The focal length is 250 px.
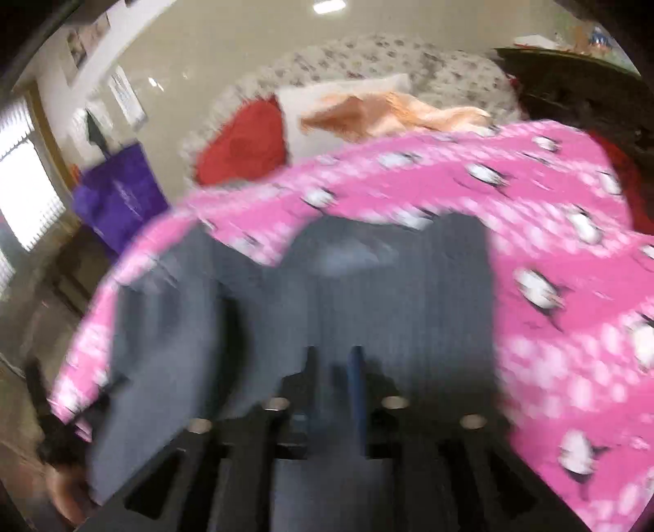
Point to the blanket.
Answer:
(551, 266)

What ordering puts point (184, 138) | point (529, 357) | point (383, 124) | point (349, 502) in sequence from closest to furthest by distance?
point (349, 502) → point (529, 357) → point (383, 124) → point (184, 138)

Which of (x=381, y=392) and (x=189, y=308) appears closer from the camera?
(x=381, y=392)

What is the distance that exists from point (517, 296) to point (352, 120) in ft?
1.894

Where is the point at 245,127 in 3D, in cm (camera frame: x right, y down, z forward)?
(-27.5, -53.4, 67.0)

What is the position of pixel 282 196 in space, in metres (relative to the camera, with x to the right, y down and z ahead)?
(-0.063, -0.126, 0.319)

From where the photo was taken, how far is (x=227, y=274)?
18.7 cm

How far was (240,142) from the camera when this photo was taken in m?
0.687

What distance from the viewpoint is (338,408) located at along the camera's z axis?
0.113 meters

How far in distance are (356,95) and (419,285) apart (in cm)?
52.7

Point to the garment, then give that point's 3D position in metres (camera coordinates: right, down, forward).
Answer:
[368,286], at (0.022, -0.002, 0.140)

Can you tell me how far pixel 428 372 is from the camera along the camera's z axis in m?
0.110

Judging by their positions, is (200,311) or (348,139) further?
(348,139)

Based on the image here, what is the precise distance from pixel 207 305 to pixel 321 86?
733mm

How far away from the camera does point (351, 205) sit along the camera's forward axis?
0.250 metres

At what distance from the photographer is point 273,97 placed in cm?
64.3

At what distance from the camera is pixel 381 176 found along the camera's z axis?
0.265 m

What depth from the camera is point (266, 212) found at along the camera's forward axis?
1.010ft

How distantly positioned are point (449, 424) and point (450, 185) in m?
0.231
